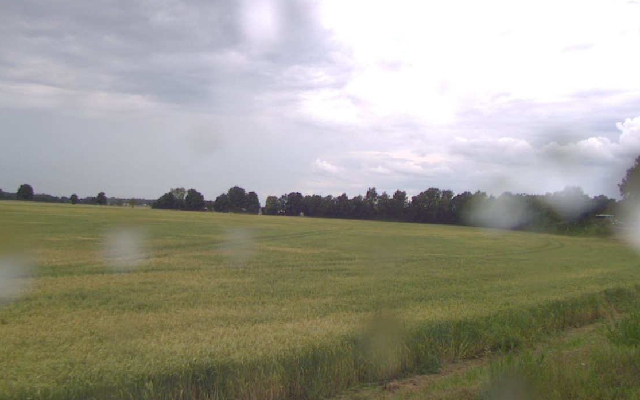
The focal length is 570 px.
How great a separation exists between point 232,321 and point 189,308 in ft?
5.94

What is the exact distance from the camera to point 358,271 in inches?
866

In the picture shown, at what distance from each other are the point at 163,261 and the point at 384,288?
32.9 ft

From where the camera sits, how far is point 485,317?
11660mm

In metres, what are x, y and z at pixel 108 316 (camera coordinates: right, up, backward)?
(-4.03, -2.14, -10.48)

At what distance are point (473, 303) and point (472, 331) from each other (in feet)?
10.0

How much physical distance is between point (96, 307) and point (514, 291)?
12262 mm

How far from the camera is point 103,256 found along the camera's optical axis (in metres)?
24.2

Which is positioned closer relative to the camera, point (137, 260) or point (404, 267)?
point (137, 260)

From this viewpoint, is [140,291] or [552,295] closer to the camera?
[140,291]

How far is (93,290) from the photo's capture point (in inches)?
537

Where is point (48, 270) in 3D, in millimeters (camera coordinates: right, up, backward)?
(-8766, -2155, -17604)

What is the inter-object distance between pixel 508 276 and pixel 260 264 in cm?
1029

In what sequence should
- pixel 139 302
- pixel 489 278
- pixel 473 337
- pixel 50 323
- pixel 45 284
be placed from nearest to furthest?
pixel 50 323
pixel 473 337
pixel 139 302
pixel 45 284
pixel 489 278

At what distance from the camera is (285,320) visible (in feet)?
36.7

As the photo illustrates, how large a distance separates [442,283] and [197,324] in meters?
11.7

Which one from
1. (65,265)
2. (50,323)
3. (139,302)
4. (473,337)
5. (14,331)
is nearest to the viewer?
(14,331)

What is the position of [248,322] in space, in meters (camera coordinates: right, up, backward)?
(-1.33, -2.18, -10.39)

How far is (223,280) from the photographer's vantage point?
1711cm

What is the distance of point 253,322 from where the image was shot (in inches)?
418

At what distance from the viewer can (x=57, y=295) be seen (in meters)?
12.7

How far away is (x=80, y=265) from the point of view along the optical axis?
2022cm
